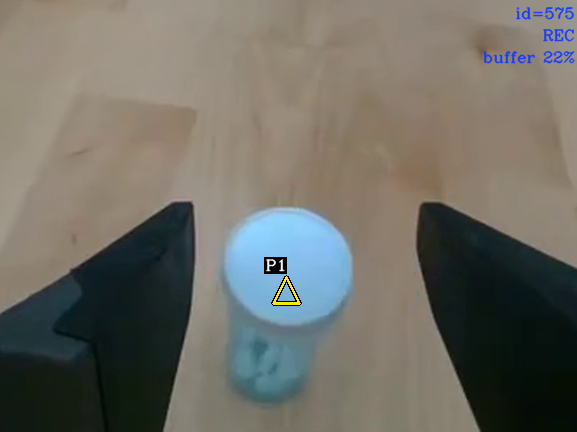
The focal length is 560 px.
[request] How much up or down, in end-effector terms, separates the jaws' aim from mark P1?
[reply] down by 0.006 m
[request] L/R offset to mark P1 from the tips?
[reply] left by 0.003 m
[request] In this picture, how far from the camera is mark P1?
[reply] 0.103 m
